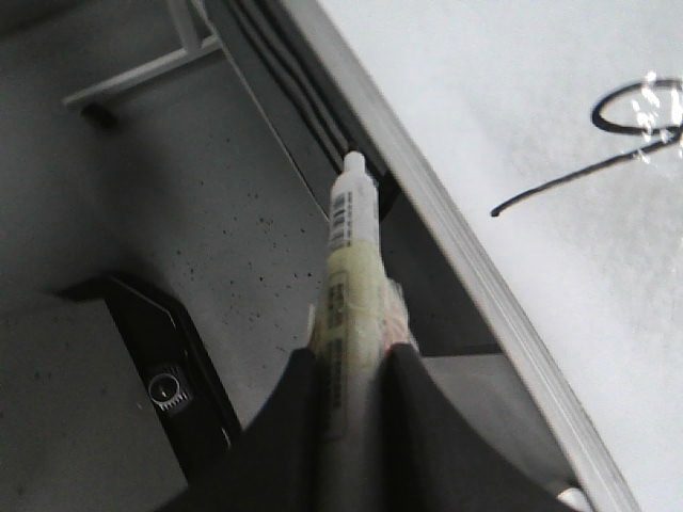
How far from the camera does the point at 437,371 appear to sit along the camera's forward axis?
1.871 feet

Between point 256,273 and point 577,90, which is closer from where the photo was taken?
point 577,90

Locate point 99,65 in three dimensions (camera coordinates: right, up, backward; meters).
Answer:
(-0.545, 0.396, -1.166)

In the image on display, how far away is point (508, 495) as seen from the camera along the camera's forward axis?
6.2 centimetres

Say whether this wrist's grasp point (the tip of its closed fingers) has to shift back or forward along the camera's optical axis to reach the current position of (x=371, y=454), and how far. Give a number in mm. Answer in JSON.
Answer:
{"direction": "back", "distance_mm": 33}

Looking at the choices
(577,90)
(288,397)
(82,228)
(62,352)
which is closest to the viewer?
(288,397)

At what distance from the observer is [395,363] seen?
0.330ft

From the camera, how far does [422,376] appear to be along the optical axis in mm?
95

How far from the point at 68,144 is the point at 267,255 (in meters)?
0.48

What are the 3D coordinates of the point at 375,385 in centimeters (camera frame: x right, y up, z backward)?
(0.5, -2.5, -9.4)

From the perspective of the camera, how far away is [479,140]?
25.7cm

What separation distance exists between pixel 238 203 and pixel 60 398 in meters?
0.57

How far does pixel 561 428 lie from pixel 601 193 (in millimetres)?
117

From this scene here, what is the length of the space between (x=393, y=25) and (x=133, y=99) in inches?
40.52

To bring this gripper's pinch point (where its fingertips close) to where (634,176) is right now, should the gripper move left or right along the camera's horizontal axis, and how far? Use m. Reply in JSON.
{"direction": "right", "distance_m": 0.120}

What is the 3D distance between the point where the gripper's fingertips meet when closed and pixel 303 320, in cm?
96.6

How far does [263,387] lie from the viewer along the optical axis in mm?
1032

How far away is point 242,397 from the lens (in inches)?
40.31

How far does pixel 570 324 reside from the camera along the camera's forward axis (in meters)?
0.25

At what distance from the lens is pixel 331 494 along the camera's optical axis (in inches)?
3.25

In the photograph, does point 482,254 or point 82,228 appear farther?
point 82,228

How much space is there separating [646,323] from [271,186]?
3.156ft

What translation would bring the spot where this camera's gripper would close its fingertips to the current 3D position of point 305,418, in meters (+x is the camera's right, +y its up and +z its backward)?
(-0.007, 0.004, 0.034)

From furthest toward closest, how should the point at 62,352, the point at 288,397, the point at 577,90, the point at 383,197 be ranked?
the point at 62,352, the point at 383,197, the point at 577,90, the point at 288,397

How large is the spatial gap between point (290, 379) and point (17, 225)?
45.83 inches

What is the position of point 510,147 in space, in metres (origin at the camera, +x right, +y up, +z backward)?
(0.078, 0.046, -0.248)

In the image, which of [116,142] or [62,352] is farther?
[116,142]
